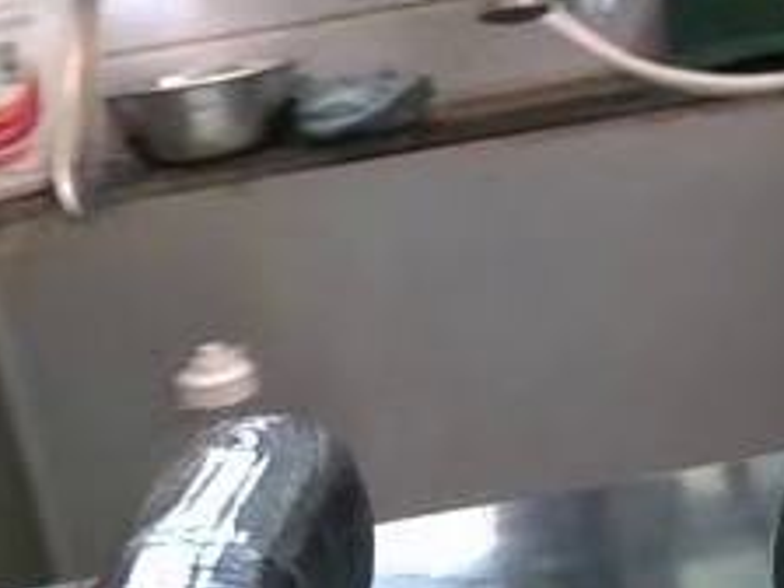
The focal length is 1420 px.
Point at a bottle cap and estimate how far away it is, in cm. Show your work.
Position in the image: (215, 376)
Edges: (173, 378), (260, 378)
Size in the image = 260 − 173 = 87 px
Real size ≈ 3.3 cm
Distance from the camera = focal length × real size / size in the image = 1420 × 3.3 / 87 = 53.9 cm
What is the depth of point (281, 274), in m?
0.583
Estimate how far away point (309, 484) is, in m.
0.089
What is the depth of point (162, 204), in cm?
56.9
